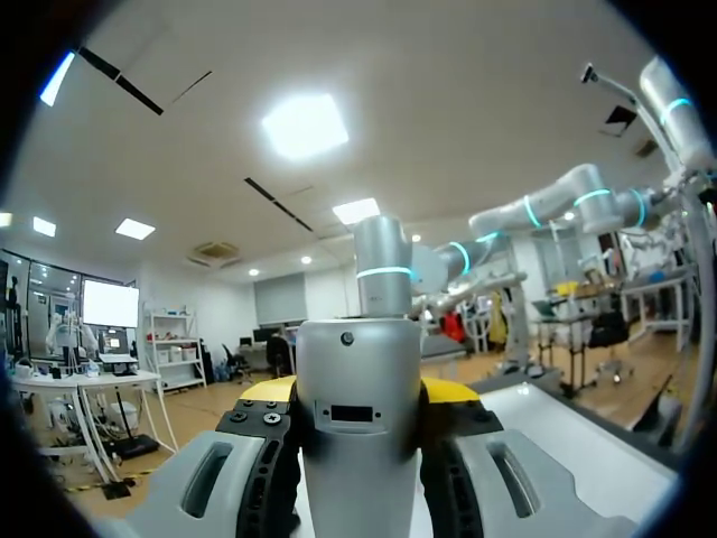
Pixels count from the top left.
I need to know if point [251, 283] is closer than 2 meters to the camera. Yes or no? No.
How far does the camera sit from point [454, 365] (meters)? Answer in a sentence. Along the camera's viewing axis, point [454, 365] is 1.50 meters out.
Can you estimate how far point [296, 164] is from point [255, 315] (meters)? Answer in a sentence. In the real scene, point [255, 315] and point [296, 164] are separated by 4.40 meters, point to point.
